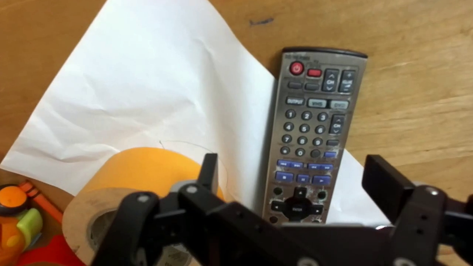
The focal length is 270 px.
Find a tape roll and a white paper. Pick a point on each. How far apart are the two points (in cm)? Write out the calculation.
Tape roll: at (146, 169), depth ≈ 19.5 cm
White paper: at (161, 85), depth ≈ 18.9 cm
Offset in the image plane ≈ 6.1 cm
Depth offset = 19.5 − 18.9 = 0.6 cm
Total distance = √(offset in the image plane² + depth offset²) = √(6.1² + 0.6²) = 6.1 cm
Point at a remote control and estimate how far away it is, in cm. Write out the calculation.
Position in the image: (320, 75)
Edge pixels: (272, 131), (345, 141)
Apparent size = √((345 − 272)² + (141 − 131)²) = 74 px
Actual size ≈ 5.0 cm
Depth = focal length × actual size / apparent size = 270 × 5.0 / 74 = 18.2 cm
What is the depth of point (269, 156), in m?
0.206
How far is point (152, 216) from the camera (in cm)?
10.0
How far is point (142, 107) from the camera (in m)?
0.198
